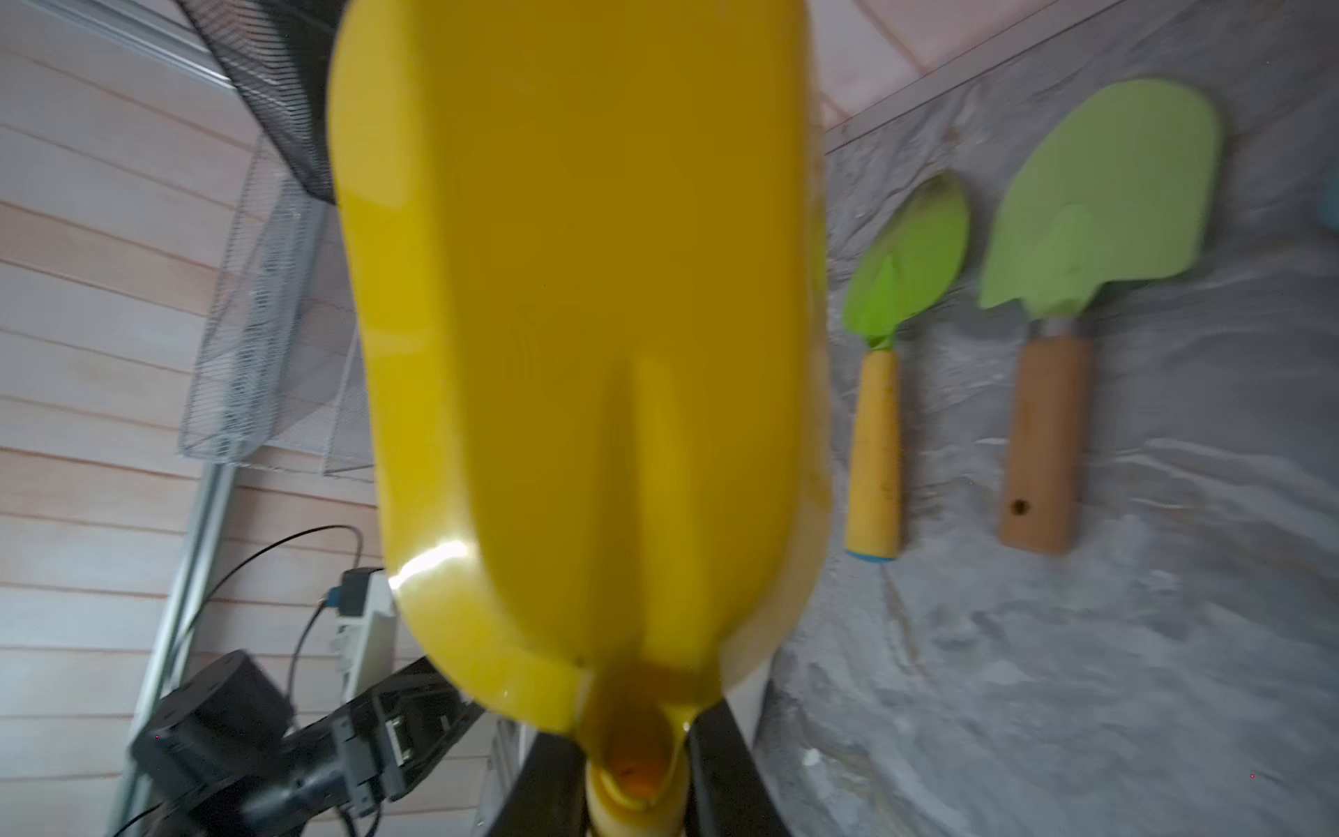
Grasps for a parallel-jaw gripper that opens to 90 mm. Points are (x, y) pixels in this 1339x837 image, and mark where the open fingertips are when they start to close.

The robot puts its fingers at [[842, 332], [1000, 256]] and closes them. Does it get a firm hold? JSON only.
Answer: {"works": true}

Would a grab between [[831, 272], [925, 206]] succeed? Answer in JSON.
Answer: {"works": false, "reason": "finger_hits_object"}

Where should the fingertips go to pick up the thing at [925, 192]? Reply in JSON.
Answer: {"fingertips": [[855, 385], [948, 354]]}

